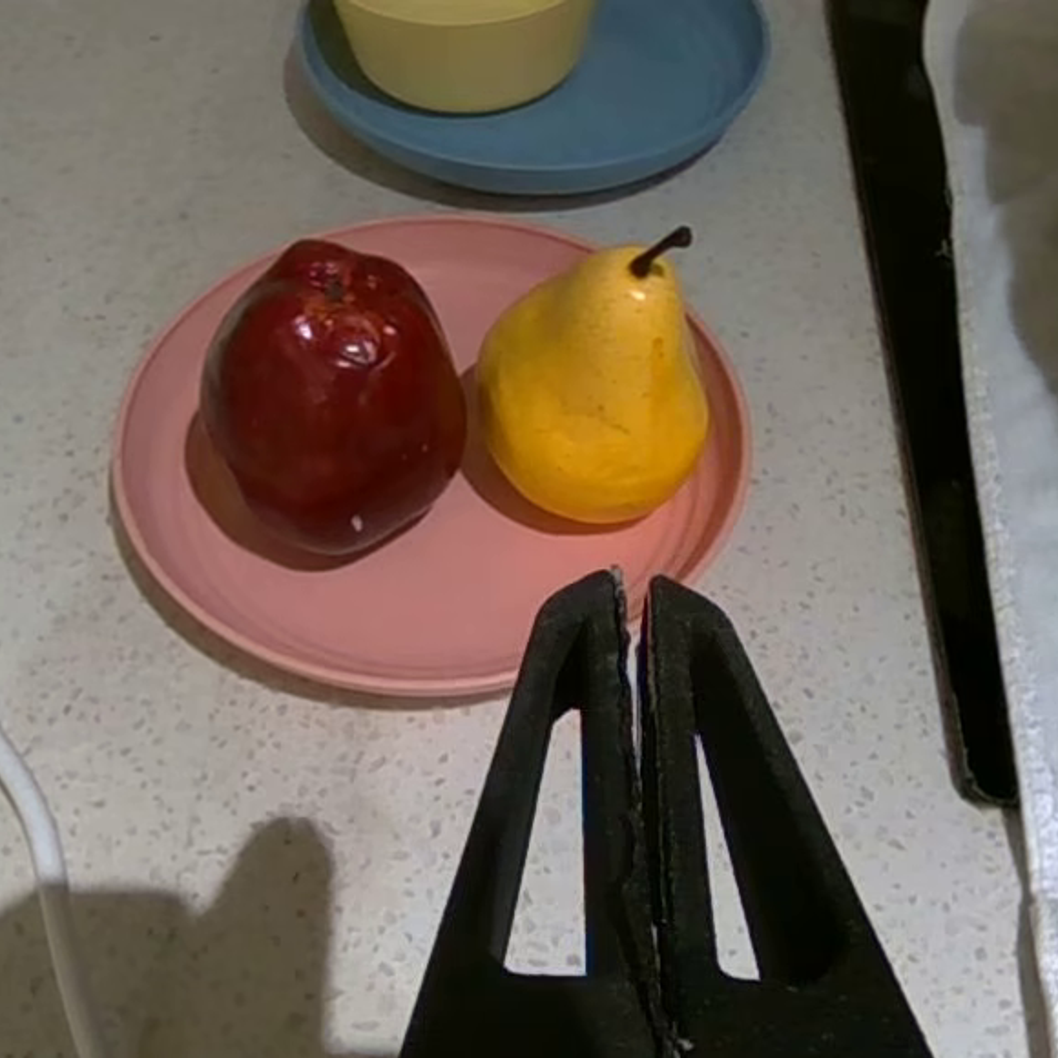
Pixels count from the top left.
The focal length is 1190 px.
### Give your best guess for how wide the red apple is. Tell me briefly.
Something like 7.0 cm.

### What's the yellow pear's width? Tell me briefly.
Around 6.4 cm, I'd say.

